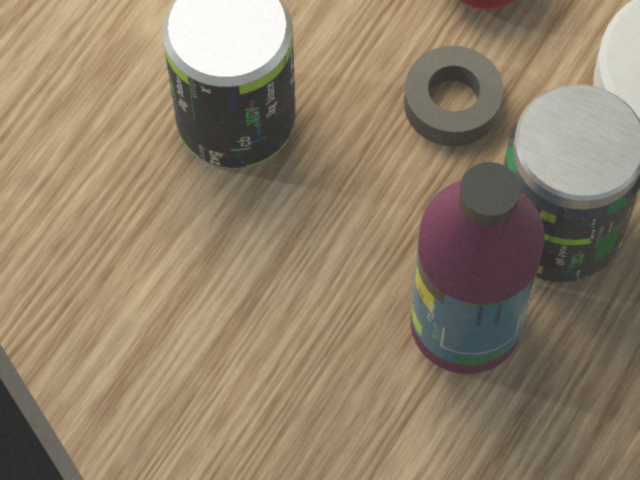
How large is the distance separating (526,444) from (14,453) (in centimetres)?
29.2

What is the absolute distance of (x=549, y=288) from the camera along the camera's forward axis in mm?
1089

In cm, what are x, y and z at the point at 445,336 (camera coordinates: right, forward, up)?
(7.0, 102.4, -5.4)

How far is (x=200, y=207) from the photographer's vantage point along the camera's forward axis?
111.2 cm

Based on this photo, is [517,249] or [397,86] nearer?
[517,249]

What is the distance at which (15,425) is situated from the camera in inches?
37.17

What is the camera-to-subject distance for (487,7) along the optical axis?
3.747 feet

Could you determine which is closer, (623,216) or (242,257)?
(623,216)

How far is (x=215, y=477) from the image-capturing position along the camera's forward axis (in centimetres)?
104.1

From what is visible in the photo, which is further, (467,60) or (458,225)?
(467,60)

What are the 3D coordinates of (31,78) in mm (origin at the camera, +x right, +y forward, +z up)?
(-180, 1150, 101)

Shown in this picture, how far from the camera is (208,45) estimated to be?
3.386 ft

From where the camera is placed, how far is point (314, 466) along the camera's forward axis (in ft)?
3.425

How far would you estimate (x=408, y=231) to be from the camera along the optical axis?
1.105 m

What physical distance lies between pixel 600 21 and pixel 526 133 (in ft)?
0.623

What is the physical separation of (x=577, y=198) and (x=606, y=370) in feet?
0.418

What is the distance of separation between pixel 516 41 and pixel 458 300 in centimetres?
25.0
